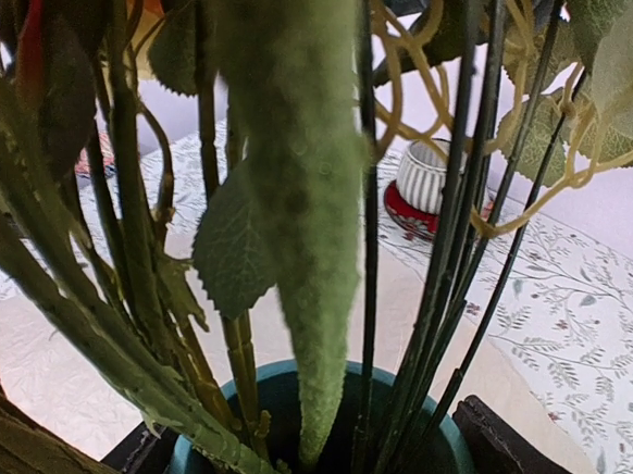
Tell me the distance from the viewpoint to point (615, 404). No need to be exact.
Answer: 25 cm
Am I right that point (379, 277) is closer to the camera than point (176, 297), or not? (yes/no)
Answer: No
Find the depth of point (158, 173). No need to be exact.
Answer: 58 cm
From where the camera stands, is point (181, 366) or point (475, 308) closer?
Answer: Point (181, 366)
